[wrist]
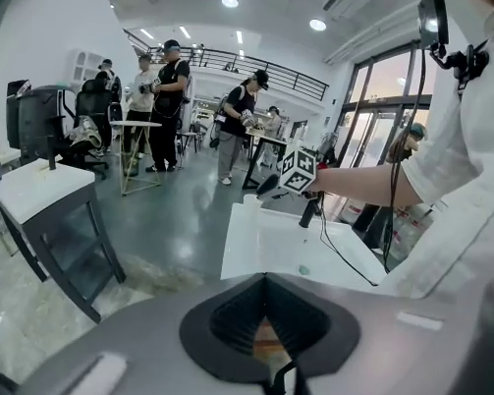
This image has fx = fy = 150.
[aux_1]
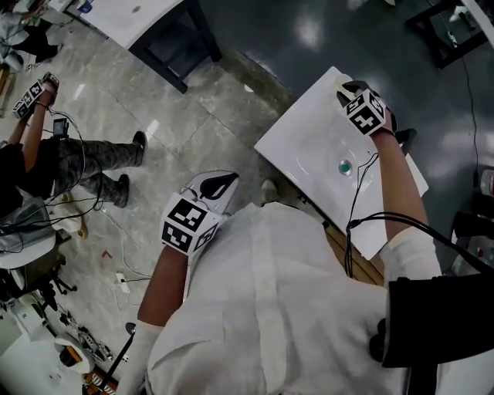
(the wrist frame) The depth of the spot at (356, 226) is 1.65 metres.
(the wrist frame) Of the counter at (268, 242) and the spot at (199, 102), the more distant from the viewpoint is the spot at (199, 102).
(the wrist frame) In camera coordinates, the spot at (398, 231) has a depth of 1.23 metres.
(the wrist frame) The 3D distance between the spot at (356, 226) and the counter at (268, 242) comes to 1.85 metres.
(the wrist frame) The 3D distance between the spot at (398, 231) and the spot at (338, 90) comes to 4.91 metres.
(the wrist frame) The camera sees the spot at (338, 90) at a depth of 3.75 metres.
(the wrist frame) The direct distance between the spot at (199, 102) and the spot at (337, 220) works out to 5.87 metres.
